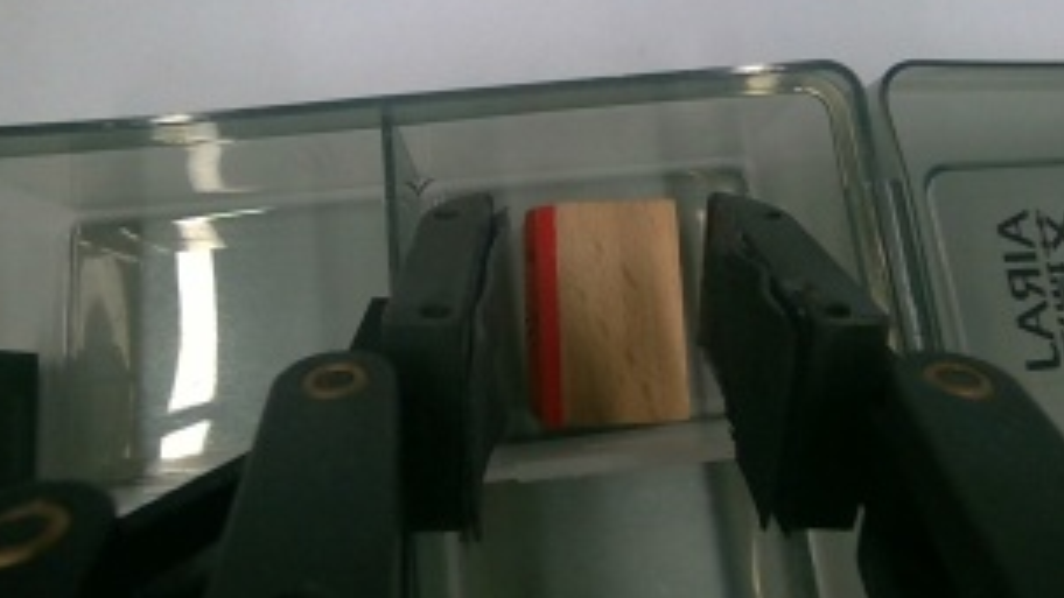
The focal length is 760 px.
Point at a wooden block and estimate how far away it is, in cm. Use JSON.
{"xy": [603, 305], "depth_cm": 9.4}
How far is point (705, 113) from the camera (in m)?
0.11
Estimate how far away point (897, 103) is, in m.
0.12
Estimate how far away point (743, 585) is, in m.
0.13
